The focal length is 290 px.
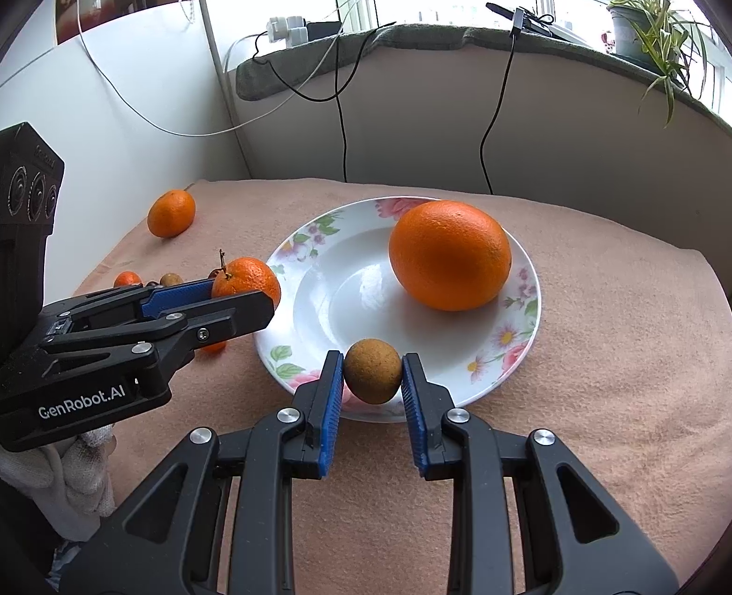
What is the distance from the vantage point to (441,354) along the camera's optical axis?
0.515 feet

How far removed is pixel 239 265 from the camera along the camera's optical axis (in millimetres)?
134

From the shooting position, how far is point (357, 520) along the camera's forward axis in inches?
4.23

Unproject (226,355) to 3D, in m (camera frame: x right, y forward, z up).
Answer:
(-0.101, 0.189, -0.042)

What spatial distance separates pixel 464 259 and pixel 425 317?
5.4cm

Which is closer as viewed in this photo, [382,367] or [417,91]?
[382,367]

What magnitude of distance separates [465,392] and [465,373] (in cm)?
1.5

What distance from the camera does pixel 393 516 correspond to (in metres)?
0.107

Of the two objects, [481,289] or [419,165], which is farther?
[419,165]

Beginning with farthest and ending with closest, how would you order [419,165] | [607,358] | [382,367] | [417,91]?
[419,165] → [417,91] → [607,358] → [382,367]

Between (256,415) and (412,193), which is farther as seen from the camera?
(412,193)

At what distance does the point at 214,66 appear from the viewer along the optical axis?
14.81 inches

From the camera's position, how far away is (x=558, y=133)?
280mm

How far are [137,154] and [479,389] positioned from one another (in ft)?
1.794

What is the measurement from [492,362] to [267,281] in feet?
0.385

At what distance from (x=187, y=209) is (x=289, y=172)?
10.28 inches

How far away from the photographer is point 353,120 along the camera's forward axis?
39.2 cm

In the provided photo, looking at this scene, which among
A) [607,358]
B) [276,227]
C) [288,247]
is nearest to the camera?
[607,358]

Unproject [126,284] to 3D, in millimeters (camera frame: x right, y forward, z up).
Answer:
(-249, 224, 11)

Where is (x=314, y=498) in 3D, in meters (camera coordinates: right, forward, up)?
(-0.026, 0.117, -0.100)

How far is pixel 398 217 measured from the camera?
0.740 ft

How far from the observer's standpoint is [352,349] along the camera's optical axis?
0.118 meters

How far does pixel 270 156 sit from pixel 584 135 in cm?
55.6
